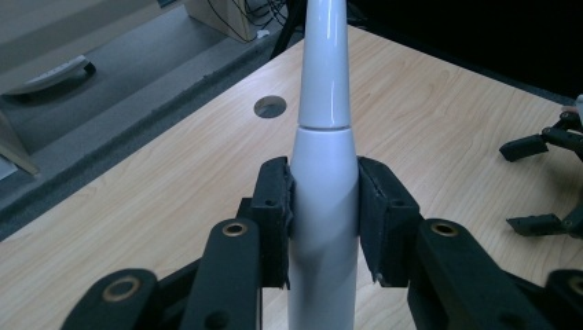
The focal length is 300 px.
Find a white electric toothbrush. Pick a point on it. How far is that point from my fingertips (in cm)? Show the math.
Where the fingertips would meet: at (317, 184), depth ≈ 11.4 cm
White electric toothbrush: at (325, 164), depth ≈ 9.0 cm
Ahead = object depth - fingertip depth = 9.0 - 11.4 = -2.4 cm
Right of the fingertips ≈ 0.0 cm
Down from the fingertips ≈ -0.8 cm
Total distance = √(ahead² + right² + down²) = √((-2.4)² + 0.0² + (-0.8)²) = 2.5 cm
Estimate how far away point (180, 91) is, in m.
1.447
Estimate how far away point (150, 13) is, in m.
1.225
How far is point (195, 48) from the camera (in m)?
1.656
